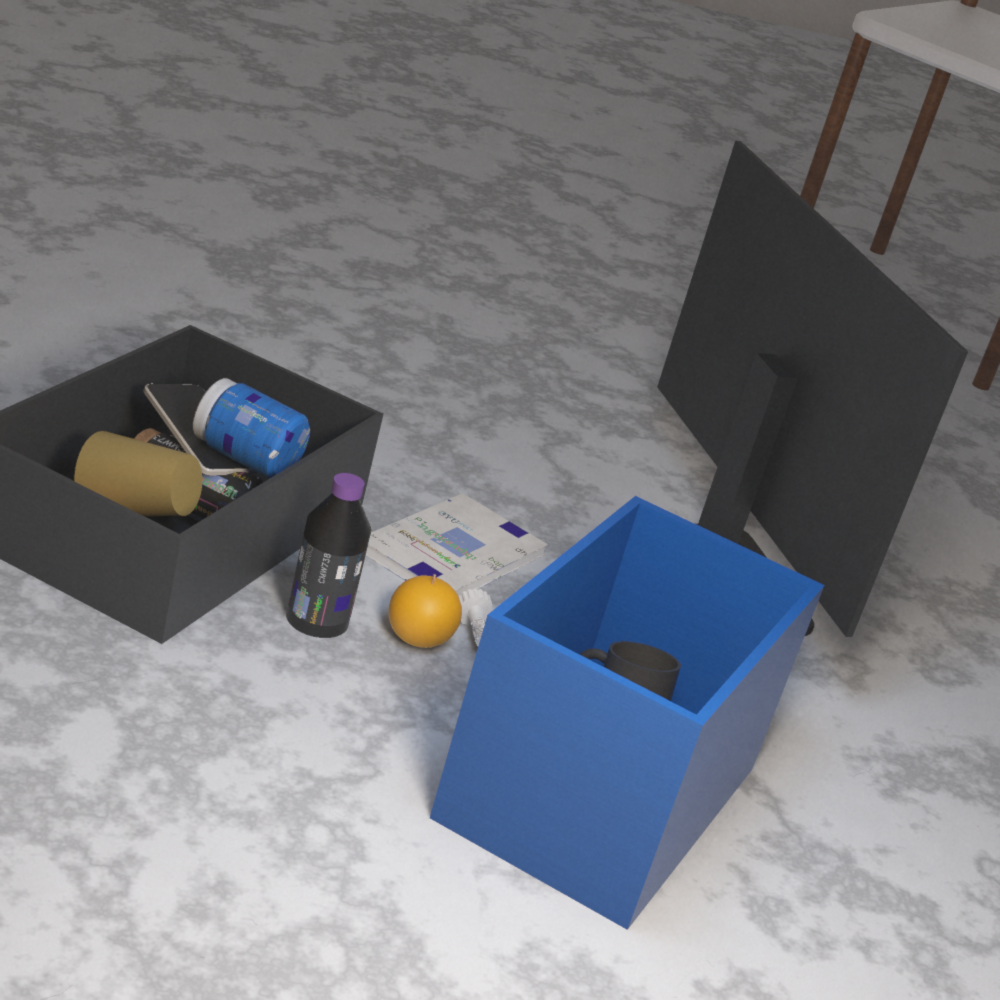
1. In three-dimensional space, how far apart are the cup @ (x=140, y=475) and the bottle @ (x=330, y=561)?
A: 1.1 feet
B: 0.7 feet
B: 0.7 feet
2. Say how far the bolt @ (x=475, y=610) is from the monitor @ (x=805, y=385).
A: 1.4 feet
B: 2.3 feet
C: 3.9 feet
A: 1.4 feet
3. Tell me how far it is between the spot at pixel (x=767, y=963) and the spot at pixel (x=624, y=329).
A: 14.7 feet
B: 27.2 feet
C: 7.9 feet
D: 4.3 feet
D: 4.3 feet
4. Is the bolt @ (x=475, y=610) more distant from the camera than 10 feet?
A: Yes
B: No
B: No
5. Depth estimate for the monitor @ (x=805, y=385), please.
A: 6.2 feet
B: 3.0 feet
A: 6.2 feet
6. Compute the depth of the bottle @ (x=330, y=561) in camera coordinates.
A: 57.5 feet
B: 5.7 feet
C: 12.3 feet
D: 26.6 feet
B: 5.7 feet
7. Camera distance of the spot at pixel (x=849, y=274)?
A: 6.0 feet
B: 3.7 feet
A: 6.0 feet
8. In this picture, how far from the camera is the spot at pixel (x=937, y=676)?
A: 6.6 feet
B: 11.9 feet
A: 6.6 feet
